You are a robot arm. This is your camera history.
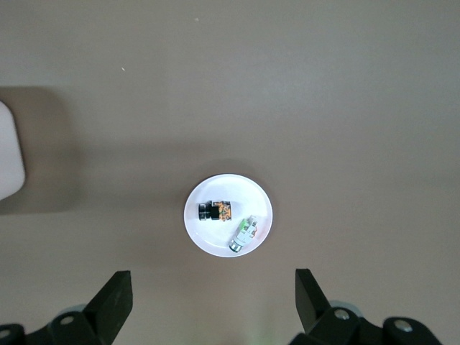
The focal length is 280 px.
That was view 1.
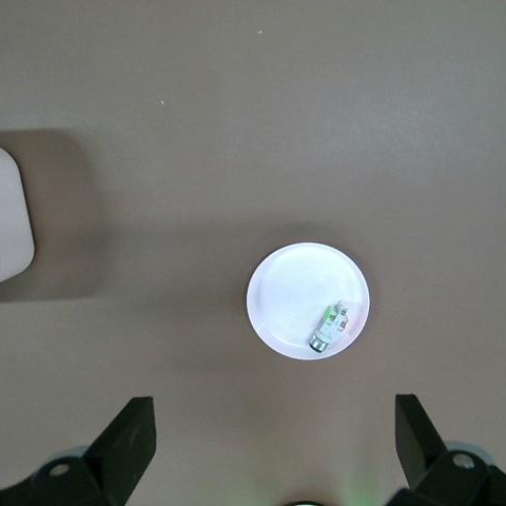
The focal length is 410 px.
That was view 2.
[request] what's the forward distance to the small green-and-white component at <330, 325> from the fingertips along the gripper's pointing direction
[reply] 43.0 cm.
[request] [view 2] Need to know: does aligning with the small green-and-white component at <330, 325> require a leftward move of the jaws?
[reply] Nope.
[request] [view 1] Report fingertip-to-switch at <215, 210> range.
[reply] 40.4 cm.
